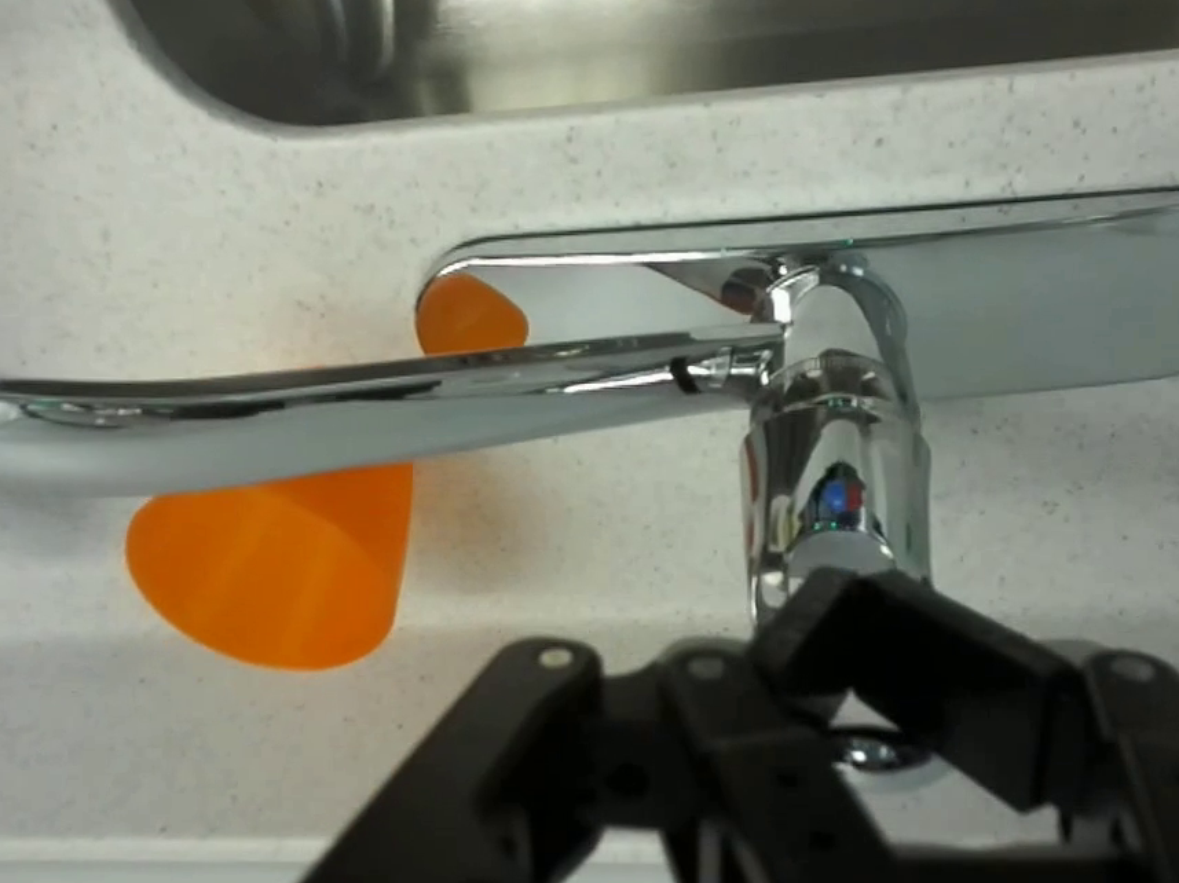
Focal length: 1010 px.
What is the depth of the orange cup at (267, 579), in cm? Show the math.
Real size ≈ 7.8 cm
Edge pixels: (142, 597), (405, 560)
Apparent size = √((405 - 142)² + (597 - 560)²) = 266 px
Distance = focal length × real size / apparent size = 1010 × 7.8 / 266 = 29.6 cm
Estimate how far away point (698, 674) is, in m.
0.12
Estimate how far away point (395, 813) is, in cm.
9.7
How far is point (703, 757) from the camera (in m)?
0.10
